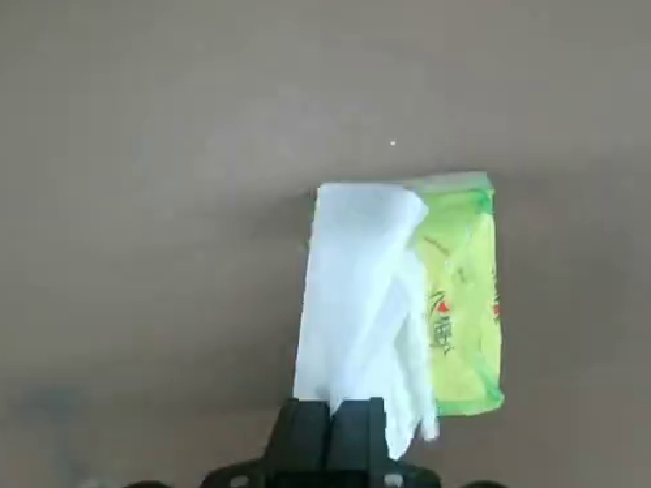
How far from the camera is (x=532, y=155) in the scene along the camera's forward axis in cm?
30.5

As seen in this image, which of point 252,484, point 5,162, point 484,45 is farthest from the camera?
point 5,162

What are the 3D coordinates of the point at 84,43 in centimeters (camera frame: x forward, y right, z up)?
(31.0, -14.0, 11.7)

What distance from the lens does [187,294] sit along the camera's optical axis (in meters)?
0.328

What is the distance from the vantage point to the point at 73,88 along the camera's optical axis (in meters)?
0.314

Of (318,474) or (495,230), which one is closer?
(318,474)

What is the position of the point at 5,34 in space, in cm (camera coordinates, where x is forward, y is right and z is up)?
(31.2, -18.5, 12.1)

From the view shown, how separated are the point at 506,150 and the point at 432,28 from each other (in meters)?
0.085

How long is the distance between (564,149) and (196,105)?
0.741 feet

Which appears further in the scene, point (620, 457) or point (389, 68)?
point (620, 457)

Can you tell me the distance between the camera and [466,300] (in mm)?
257

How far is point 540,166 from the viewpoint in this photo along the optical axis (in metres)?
0.306

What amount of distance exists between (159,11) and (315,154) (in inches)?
4.76

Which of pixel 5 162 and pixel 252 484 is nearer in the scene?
pixel 252 484

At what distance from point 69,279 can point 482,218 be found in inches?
10.06

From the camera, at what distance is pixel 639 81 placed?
0.296m

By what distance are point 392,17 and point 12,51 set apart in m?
0.223

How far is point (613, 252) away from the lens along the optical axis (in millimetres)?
310

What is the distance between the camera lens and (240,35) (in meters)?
0.305

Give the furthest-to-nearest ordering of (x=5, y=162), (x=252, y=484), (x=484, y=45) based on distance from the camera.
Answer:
1. (x=5, y=162)
2. (x=484, y=45)
3. (x=252, y=484)

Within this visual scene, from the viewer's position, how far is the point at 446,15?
0.976 ft

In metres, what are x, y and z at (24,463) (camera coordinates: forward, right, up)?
(0.348, -0.203, -0.149)

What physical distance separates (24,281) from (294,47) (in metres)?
0.223
